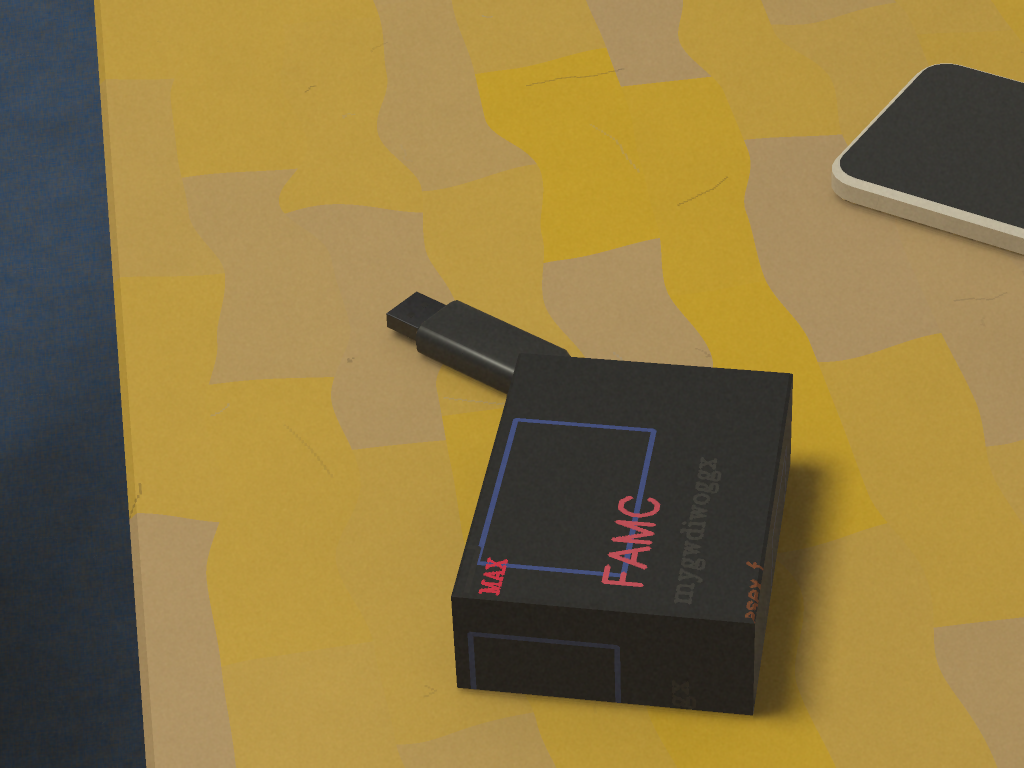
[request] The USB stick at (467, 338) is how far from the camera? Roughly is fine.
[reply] 0.70m
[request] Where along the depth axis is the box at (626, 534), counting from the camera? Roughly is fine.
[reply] 0.61m
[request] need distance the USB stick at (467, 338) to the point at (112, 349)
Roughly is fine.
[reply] 1.38m
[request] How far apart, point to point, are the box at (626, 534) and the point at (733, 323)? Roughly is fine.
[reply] 0.12m
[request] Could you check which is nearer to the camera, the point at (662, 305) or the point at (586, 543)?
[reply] the point at (586, 543)
